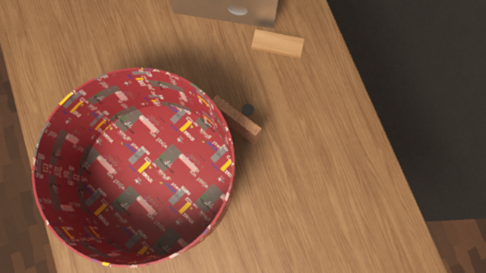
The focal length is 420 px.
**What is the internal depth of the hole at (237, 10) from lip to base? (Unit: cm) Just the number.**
0.4

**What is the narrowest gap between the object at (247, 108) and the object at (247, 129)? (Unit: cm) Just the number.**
1.5

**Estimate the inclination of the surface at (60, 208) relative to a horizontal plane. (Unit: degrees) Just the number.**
89

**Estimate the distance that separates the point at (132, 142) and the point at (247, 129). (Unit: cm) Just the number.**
19.0

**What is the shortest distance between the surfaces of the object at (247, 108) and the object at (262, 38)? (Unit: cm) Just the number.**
9.4

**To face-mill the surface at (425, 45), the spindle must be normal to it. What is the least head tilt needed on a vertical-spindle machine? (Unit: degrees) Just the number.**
90

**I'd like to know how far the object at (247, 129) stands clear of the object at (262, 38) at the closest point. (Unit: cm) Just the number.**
11.4

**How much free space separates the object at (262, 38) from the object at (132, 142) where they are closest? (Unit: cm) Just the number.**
14.0

